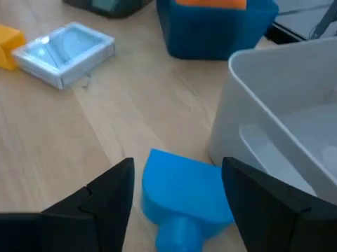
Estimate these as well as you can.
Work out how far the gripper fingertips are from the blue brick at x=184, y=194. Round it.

~0.03 metres

